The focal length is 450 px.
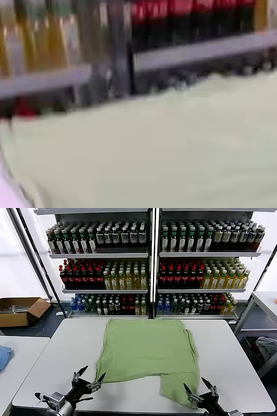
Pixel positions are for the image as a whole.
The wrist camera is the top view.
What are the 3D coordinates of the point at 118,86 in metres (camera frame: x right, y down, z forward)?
(-0.053, -0.043, 1.151)

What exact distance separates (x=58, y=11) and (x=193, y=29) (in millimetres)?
397

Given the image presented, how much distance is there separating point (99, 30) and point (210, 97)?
1.681 feet

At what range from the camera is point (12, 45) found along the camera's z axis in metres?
1.107

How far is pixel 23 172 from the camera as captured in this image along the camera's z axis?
48.3 cm

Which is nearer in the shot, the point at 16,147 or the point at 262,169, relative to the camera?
the point at 262,169

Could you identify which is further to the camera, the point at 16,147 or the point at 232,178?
the point at 16,147

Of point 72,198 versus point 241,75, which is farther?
point 241,75

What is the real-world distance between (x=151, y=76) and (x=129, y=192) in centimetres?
105.9

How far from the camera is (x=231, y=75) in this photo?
152.9 centimetres

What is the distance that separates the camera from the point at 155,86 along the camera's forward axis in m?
1.467

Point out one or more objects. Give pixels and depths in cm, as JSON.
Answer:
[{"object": "shirt", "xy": [276, 169], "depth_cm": 46.5}]

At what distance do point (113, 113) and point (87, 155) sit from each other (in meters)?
0.126

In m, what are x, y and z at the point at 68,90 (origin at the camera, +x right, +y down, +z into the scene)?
(-0.217, -0.040, 1.374)

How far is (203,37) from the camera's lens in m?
1.332

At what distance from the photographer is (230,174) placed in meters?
0.462

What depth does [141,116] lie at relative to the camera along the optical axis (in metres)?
0.619

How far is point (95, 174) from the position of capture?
47.6 centimetres
